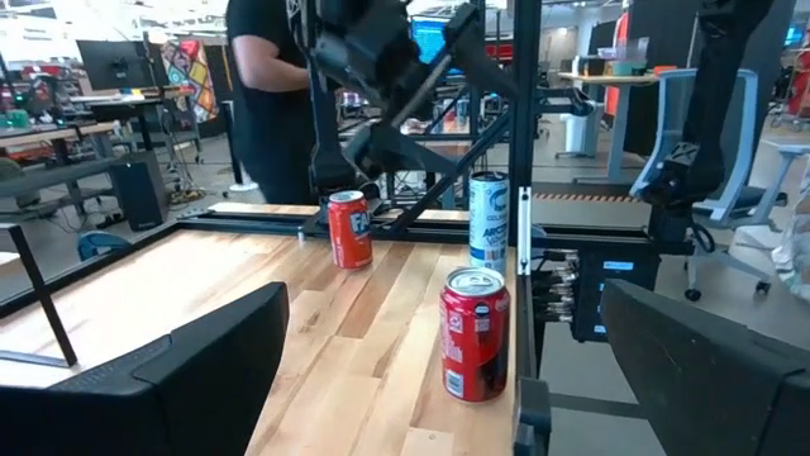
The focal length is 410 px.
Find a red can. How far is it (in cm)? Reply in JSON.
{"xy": [473, 293], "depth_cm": 36.5}
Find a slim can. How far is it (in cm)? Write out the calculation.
Position in the image: (487, 181)
Edge pixels: (470, 222), (508, 222)
Apparent span = 508 - 470 = 38 px
Real span ≈ 5.6 cm
Depth = focal length · real span / apparent span = 410 · 5.6 / 38 = 60.4 cm
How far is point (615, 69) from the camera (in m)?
3.845
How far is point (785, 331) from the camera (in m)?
1.887
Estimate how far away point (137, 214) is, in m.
3.492
